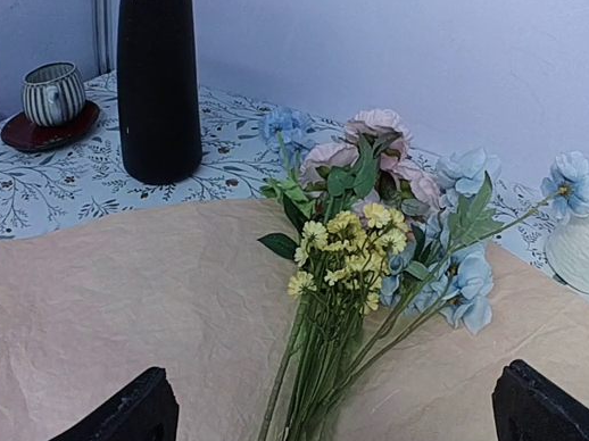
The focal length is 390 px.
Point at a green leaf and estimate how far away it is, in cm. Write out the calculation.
Location: (279, 243)
Endpoints: (267, 234), (294, 253)
Span in pixels = √((294 - 267)² + (253 - 234)²) = 33 px
Physical span ≈ 2.7 cm
Depth = focal length × physical span / span in pixels = 390 × 2.7 / 33 = 31.9 cm
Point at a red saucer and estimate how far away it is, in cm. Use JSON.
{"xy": [24, 135], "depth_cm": 42.8}
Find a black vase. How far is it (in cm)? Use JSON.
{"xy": [155, 47], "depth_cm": 32.2}
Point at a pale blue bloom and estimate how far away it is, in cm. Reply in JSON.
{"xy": [572, 177], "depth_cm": 30.5}
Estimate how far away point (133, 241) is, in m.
0.323
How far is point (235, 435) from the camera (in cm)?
20.9
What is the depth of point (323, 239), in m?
0.310
